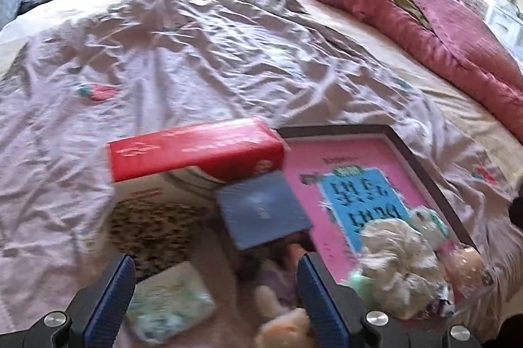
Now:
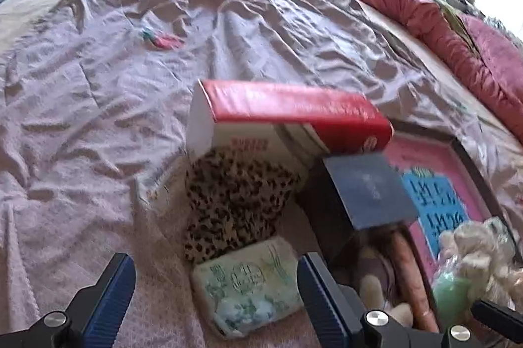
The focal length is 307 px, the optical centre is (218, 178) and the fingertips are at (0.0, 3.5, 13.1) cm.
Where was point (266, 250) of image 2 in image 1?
[173, 274]
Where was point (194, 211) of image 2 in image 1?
[117, 250]
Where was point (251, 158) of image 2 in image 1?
[151, 203]
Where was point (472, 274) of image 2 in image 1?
[371, 274]
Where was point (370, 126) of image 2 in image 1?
[259, 151]
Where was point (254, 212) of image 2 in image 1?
[164, 244]
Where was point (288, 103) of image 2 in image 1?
[177, 150]
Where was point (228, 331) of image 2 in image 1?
[145, 340]
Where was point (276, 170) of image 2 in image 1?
[174, 209]
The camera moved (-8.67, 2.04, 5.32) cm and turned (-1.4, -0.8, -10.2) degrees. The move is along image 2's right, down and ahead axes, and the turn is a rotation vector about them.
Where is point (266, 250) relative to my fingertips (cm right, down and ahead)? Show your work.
Match in image 1: (173, 274)
Lens distortion: small
With the camera's turn undone = (173, 274) rotated by (1.4, 0.8, 10.2) degrees = (162, 257)
Shift in x = 162 - 266 = -104 px
Pixels from centre = 162 - 218 = -56 px
Depth = (focal length · move right - pixels from centre · move ahead) / shift = (307 · (-8.67) - (-56) · 5.32) / (-104) = (-2661.69 - (-297.92)) / (-104) = -2363.77 / (-104) = 22.7 cm
Right of the camera ≈ 3.7 cm
Down from the camera ≈ 5.5 cm
From the fingertips = (right, down, depth) - fingertips = (3.7, 5.5, 22.7) - (0.0, 3.5, 13.1) = (3.7, 2.0, 9.6) cm
If I closed now, would that point be between the fingertips? no
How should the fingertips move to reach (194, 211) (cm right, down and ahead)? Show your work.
Match in image 1: (117, 250)
Lens distortion: too large to triangulate
Depth ≈ 23.8 cm
Right of the camera = (x - centre x) · depth / focal length = (194 - 218) · 23.8 / 307 = -1.9 cm
Down from the camera = (y - centre y) · depth / focal length = (211 - 178) · 23.8 / 307 = 2.6 cm
From the fingertips = (right, down, depth) - fingertips = (-1.9, 2.6, 23.8) - (0.0, 3.5, 13.1) = (-1.9, -0.9, 10.7) cm
If I closed now, would that point be between the fingertips? no
